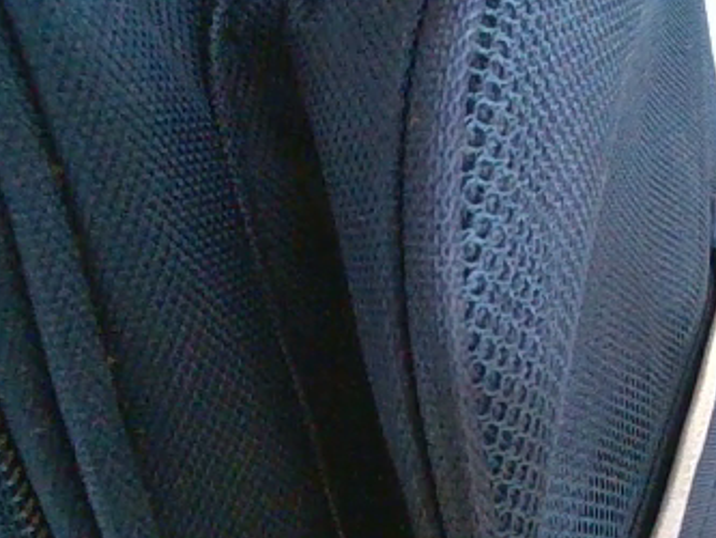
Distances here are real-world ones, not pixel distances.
Going straight from the spot at pixel (x=162, y=528) to the spot at pixel (x=125, y=168) covers four centimetres.
distance from the student bag at (x=78, y=171) to the spot at pixel (x=132, y=371) is roughly two centimetres
Looking through the camera, the spot at pixel (x=72, y=211) is about eight centimetres away.
In camera coordinates, the spot at pixel (x=26, y=216) has a depth of eight centimetres.
